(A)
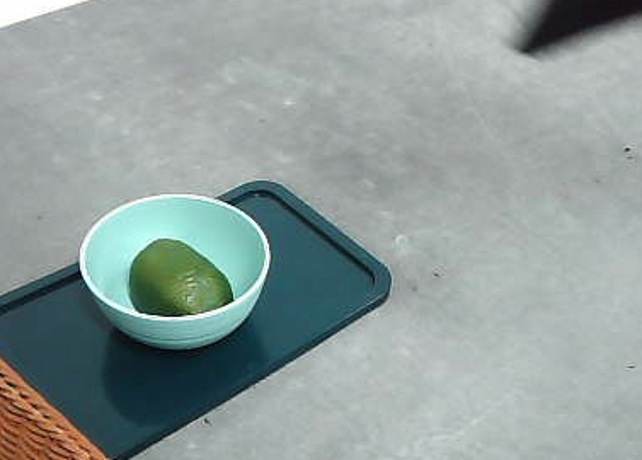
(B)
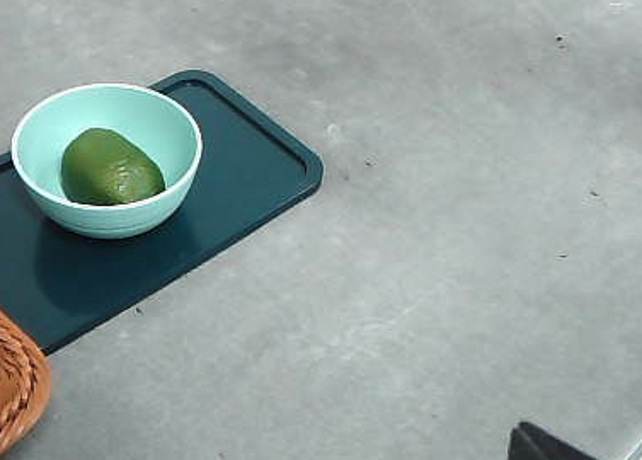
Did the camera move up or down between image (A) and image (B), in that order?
down
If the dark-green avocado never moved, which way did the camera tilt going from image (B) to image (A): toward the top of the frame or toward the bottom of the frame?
toward the top of the frame
